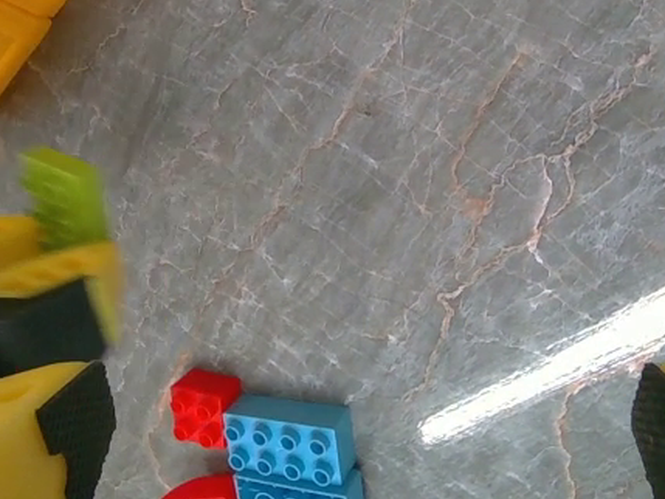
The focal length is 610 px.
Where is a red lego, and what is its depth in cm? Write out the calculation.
Location: (202, 395)
Opposite edges: (194, 440), (210, 372)
Size in the image = √((210 − 194)² + (440 − 372)²) = 70 px
True size ≈ 3.5 cm
Depth = focal length × true size / size in the image = 610 × 3.5 / 70 = 30.5 cm
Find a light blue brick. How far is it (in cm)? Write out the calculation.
Location: (278, 437)
Opposite edges: (226, 433), (353, 449)
Size in the image = √((353 − 226)² + (449 − 433)²) = 128 px
True size ≈ 6.6 cm
Depth = focal length × true size / size in the image = 610 × 6.6 / 128 = 31.5 cm
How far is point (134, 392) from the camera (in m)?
0.36
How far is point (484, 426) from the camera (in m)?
0.28
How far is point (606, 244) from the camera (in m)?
0.24
